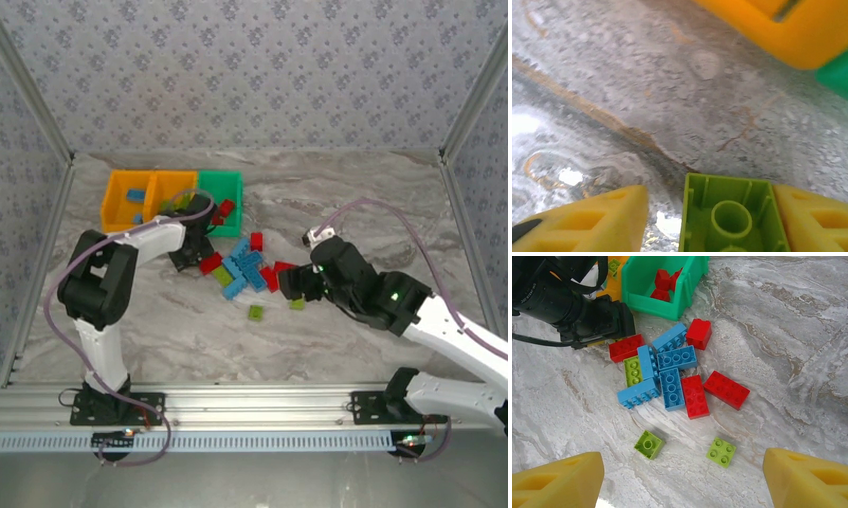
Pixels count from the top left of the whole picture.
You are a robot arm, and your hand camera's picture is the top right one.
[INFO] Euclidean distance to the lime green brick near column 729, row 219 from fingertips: 1.5cm
